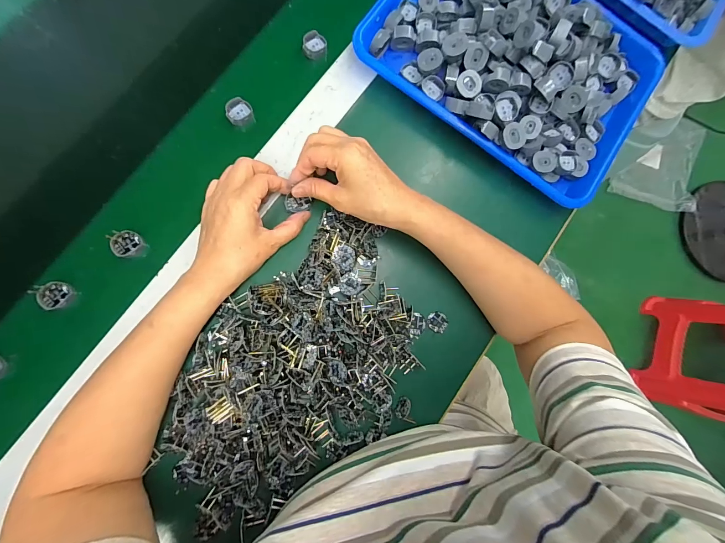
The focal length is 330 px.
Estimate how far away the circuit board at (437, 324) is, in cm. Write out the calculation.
Edge pixels: (426, 322), (448, 322)
Physical size ≈ 2.6 cm
Apparent size = 448 − 426 = 22 px
Distance from the camera = focal length × physical size / apparent size = 330 × 2.6 / 22 = 39.0 cm
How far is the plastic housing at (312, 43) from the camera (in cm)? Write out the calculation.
Edge pixels: (314, 30), (314, 60)
Physical size ≈ 3.7 cm
Apparent size = 60 − 30 = 30 px
Distance from the camera = focal length × physical size / apparent size = 330 × 3.7 / 30 = 40.7 cm
